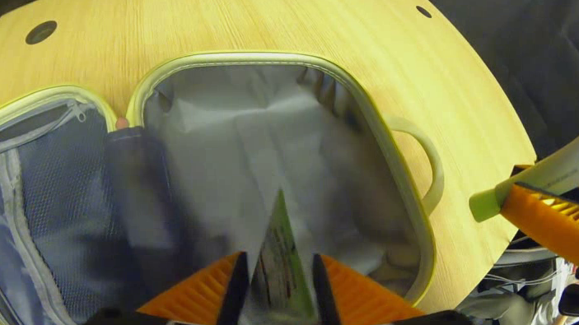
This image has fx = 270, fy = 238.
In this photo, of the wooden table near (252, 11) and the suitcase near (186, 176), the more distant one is the wooden table.
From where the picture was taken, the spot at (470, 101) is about 47 centimeters away.
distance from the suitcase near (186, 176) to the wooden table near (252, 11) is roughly 30 centimeters
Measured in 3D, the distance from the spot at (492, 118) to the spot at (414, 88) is 28 centimeters.
